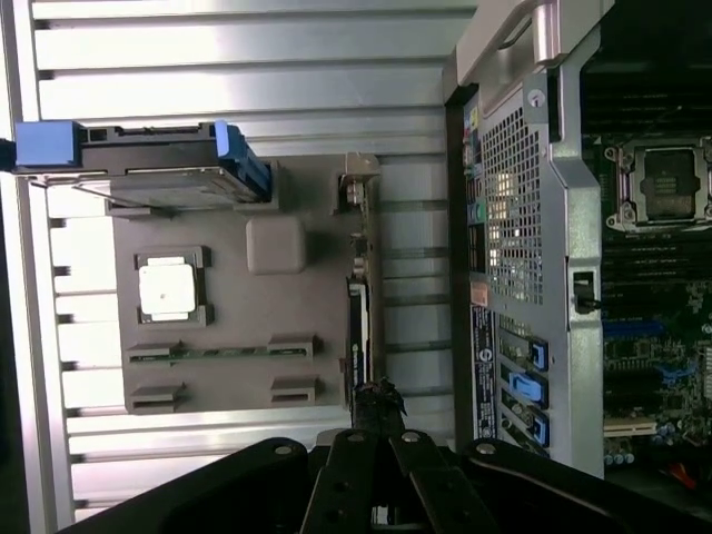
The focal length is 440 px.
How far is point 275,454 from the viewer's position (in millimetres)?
98

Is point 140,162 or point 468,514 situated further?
point 140,162

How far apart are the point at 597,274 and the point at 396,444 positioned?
15.0 cm

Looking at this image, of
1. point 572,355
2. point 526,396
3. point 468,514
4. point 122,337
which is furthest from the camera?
point 122,337

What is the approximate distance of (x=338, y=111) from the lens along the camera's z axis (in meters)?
0.363

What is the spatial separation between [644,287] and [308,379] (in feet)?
0.946

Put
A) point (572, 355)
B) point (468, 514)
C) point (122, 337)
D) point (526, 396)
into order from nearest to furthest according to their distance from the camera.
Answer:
point (468, 514) → point (572, 355) → point (526, 396) → point (122, 337)

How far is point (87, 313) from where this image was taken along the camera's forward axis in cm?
36.5

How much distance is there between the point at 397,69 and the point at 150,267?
0.256 metres

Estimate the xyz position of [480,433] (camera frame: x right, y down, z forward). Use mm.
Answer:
(104, 134, 363)

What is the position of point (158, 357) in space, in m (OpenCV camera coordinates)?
(-0.152, 0.066, 0.337)

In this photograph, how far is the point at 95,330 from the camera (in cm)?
36.5

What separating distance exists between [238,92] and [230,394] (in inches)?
9.84

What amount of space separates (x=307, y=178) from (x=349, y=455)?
0.947ft

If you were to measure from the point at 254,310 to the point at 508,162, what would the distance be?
0.735 ft

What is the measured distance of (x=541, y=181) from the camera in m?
0.225

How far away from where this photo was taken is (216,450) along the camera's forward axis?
0.372 meters

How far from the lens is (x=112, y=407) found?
0.370 m

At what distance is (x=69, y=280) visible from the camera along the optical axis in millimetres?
363

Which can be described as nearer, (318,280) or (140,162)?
(140,162)

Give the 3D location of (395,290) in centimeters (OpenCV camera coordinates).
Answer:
(3.4, 1.6, 37.2)

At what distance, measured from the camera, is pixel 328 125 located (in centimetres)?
36.3

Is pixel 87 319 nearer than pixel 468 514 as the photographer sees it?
No
